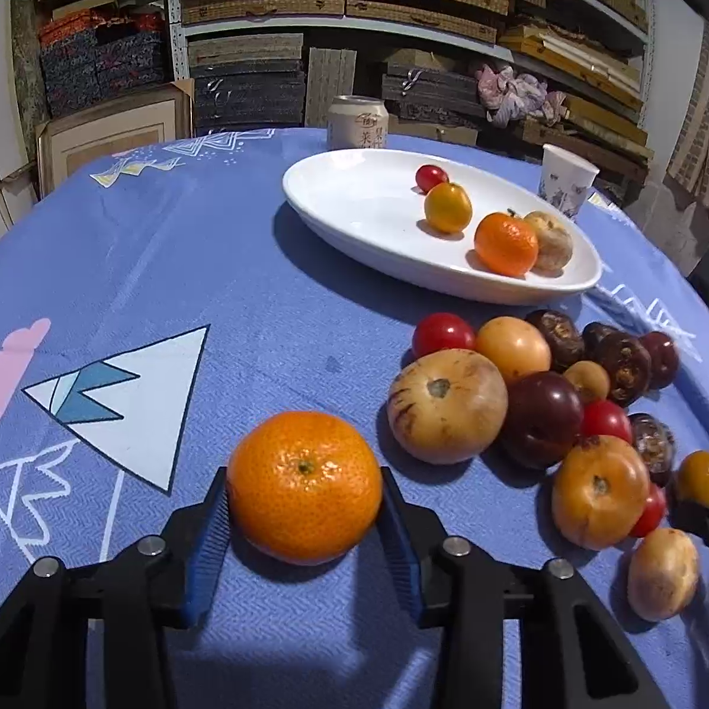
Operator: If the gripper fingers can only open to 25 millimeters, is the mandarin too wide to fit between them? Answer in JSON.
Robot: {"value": true}
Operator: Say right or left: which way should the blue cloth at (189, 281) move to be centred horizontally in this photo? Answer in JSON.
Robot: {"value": "right"}
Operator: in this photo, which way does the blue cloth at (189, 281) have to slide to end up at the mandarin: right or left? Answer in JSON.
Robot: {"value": "right"}
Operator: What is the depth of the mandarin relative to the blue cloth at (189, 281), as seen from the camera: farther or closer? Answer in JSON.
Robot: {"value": "closer"}
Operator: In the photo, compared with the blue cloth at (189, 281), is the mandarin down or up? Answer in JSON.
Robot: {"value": "down"}
